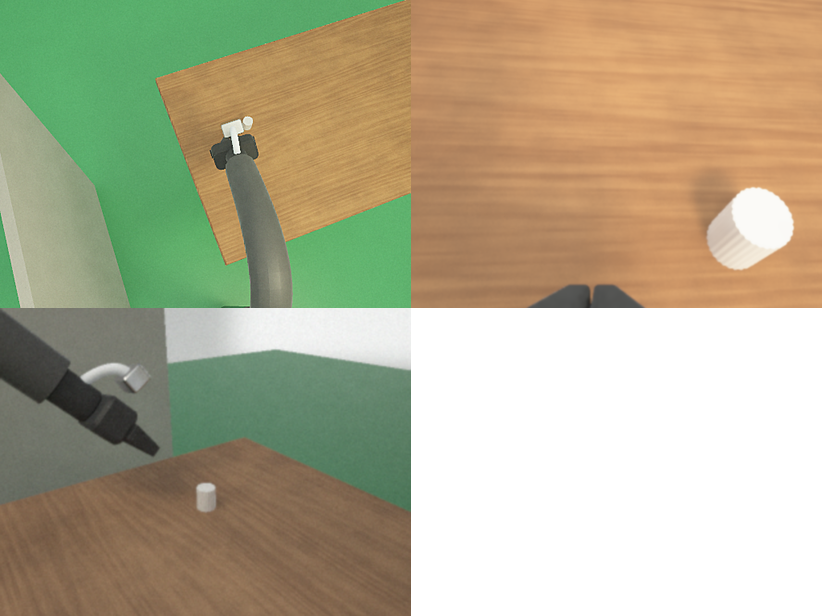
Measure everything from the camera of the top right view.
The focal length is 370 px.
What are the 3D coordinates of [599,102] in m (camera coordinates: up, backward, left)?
(0.028, -0.204, 0.009)

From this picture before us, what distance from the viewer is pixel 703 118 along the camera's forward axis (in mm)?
208

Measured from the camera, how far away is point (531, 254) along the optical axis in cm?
15.8

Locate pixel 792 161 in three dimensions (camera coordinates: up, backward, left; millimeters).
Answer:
(-4, -200, -98)

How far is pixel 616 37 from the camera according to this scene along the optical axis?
0.765 feet

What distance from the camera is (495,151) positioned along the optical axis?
180 mm

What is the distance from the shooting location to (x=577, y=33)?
0.230 metres

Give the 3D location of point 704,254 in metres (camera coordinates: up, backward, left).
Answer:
(-0.045, -0.168, -0.040)

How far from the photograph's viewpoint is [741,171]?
0.193 meters

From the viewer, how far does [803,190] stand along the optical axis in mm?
192

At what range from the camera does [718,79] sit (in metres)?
0.226

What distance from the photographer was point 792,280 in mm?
166
